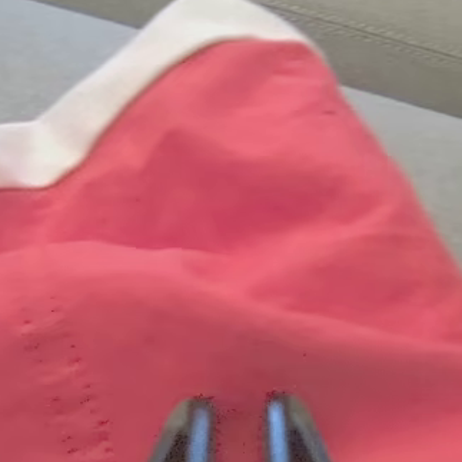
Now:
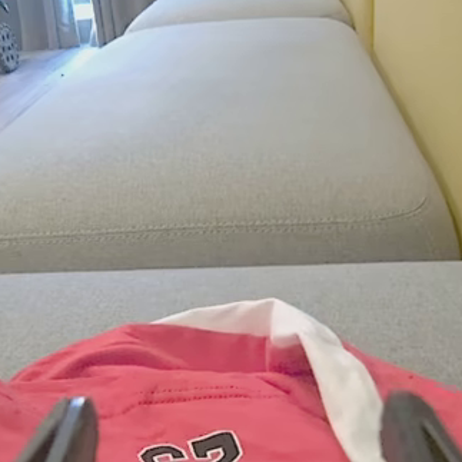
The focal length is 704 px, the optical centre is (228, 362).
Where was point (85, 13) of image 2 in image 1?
out of view
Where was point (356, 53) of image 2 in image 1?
out of view
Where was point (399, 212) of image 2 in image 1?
out of view
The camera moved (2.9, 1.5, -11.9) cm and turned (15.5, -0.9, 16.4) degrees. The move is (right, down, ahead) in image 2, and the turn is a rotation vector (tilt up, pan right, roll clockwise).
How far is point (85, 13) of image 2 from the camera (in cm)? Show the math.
Match in image 1: out of view, so can't triangulate
Depth ≈ 364.2 cm
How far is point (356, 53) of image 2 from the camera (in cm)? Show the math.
Match in image 1: out of view, so can't triangulate
Depth ≈ 118.8 cm
